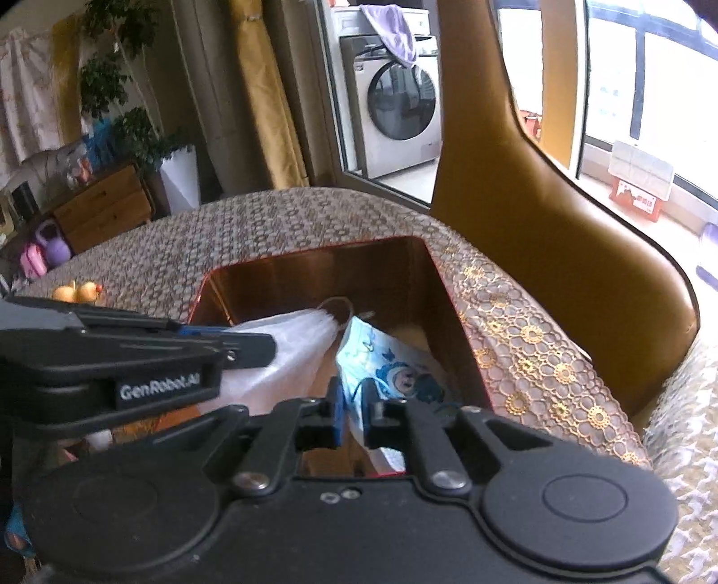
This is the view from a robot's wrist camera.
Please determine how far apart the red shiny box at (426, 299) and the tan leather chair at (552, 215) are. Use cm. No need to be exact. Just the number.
37

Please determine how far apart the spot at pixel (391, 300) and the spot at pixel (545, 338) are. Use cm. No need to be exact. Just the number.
13

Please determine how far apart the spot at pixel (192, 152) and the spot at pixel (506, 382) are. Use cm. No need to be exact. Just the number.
177

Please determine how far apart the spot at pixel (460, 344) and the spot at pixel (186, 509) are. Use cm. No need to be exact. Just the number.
16

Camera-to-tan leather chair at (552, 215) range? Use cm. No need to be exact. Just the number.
46

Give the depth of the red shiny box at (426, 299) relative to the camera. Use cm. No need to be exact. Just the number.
25

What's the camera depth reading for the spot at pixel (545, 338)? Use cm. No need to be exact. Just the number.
23

